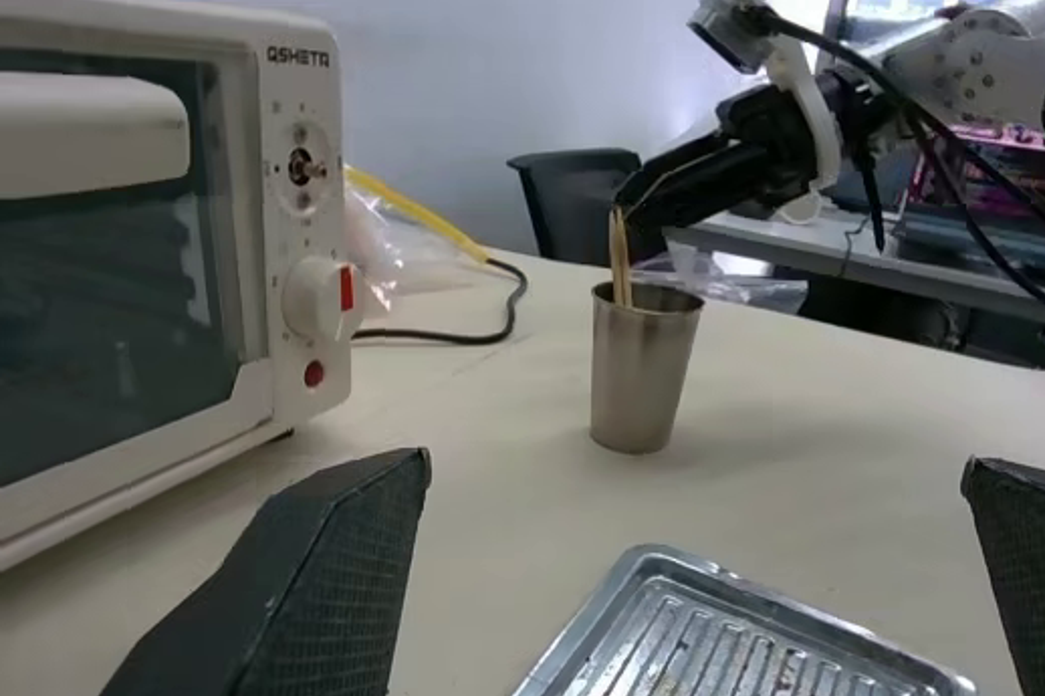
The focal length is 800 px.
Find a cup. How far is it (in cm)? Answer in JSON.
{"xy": [646, 339], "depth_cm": 40.8}
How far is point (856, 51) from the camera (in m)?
0.393
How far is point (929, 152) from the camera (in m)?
0.421
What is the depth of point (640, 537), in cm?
36.0
